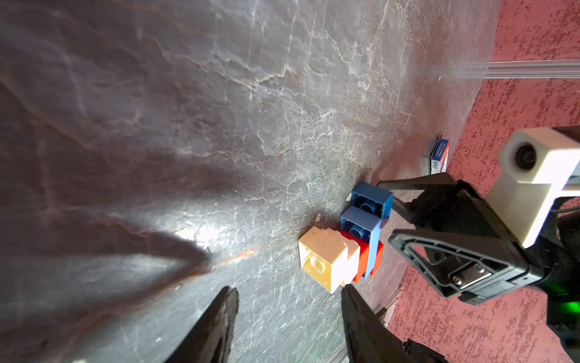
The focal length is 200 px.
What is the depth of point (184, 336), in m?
0.105
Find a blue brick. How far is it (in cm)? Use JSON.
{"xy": [371, 198], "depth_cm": 18.7}
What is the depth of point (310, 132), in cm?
12.8
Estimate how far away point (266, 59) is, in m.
0.092
